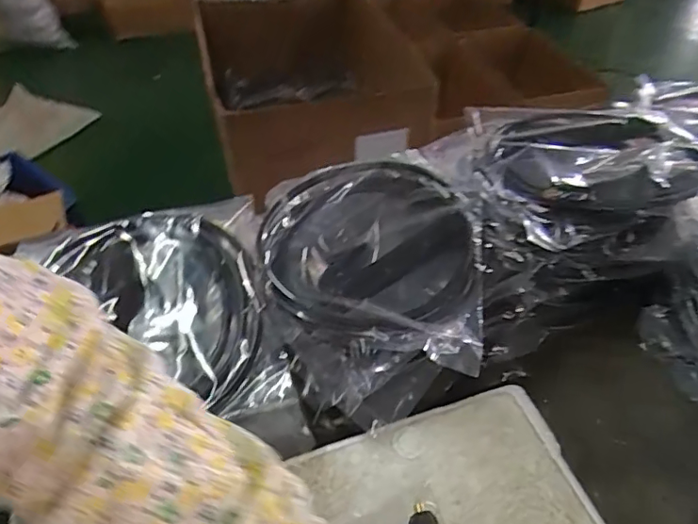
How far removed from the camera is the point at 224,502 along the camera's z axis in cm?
29.8

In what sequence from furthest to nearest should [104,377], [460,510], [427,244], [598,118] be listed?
[598,118], [427,244], [460,510], [104,377]

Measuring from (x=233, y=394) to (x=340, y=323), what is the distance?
0.109 metres

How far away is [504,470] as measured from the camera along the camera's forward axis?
0.454 meters

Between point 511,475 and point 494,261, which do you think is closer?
point 511,475

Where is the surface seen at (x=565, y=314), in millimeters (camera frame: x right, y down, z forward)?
(254, 61, 621)

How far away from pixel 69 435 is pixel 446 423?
30.8 centimetres

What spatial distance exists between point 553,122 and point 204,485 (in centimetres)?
59.3

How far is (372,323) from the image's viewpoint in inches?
17.86

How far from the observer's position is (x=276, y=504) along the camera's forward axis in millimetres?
301

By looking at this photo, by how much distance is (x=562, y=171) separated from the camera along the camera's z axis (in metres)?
0.566

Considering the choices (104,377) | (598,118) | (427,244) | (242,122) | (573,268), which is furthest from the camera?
(242,122)

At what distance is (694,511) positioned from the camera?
1.588 ft

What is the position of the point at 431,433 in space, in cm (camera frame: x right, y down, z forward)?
(7.4, 15.2, 47.7)

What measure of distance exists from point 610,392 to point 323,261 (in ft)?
1.117

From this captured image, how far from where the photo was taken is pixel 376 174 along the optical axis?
605 millimetres

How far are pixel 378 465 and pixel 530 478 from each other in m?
0.129

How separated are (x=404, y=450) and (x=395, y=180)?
289 millimetres

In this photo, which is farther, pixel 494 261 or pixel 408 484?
pixel 494 261

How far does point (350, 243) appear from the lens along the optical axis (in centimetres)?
53.2

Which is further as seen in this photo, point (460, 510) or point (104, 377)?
point (460, 510)

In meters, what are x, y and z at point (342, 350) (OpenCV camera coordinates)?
(-0.005, 0.077, 0.476)

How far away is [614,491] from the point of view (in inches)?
19.90
